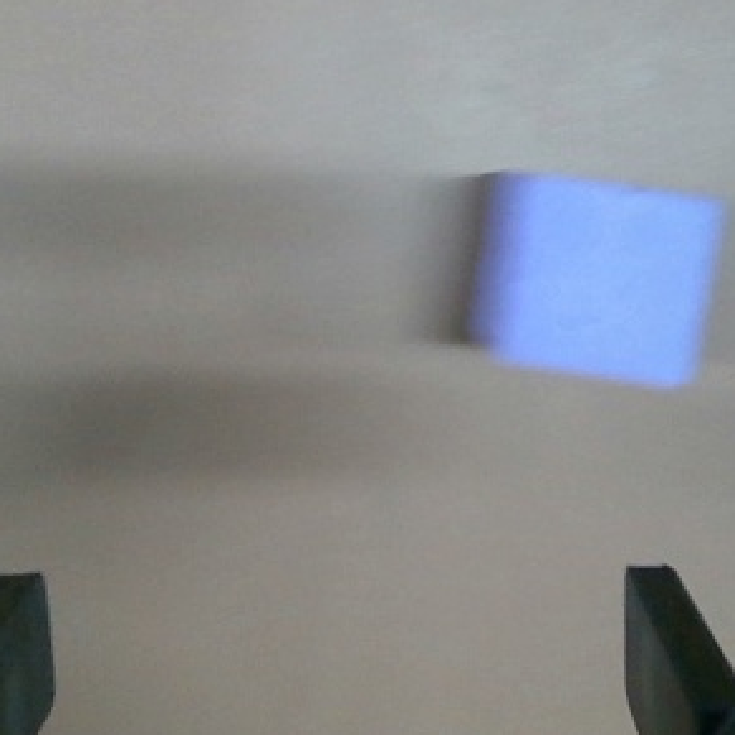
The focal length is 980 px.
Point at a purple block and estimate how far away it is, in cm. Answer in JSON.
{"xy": [592, 266], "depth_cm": 29.6}
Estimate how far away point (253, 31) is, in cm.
33.9
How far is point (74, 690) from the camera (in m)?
0.351
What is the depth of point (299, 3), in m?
0.339
